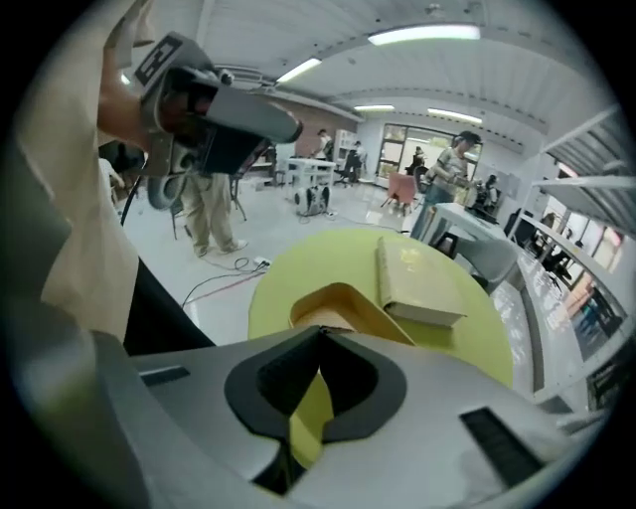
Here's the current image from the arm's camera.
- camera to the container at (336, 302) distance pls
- I'd say 24.3cm.
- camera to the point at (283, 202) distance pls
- I'd say 271.3cm.
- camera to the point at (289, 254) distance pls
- I'd say 34.4cm.
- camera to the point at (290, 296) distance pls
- I'd say 25.3cm.
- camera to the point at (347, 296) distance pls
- I'd say 23.8cm.
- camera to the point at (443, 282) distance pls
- I'd say 25.3cm.
